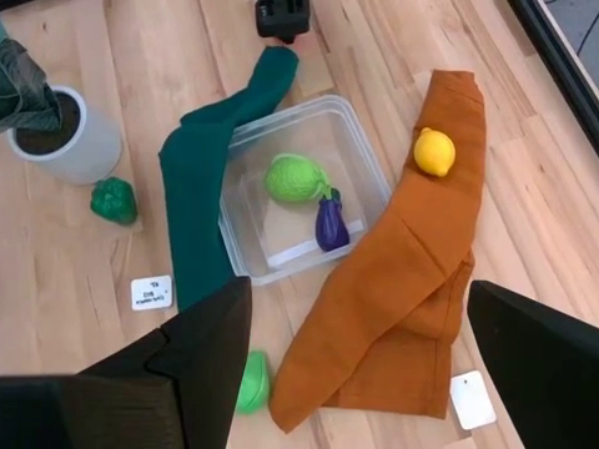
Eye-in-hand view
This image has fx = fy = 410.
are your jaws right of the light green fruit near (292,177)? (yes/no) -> Yes.
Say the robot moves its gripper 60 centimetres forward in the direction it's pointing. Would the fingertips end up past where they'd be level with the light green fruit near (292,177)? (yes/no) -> Yes.
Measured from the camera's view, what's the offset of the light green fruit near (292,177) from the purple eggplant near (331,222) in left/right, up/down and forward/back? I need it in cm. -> Left 4.1 centimetres, then up 4.8 centimetres, then forward 0.4 centimetres.
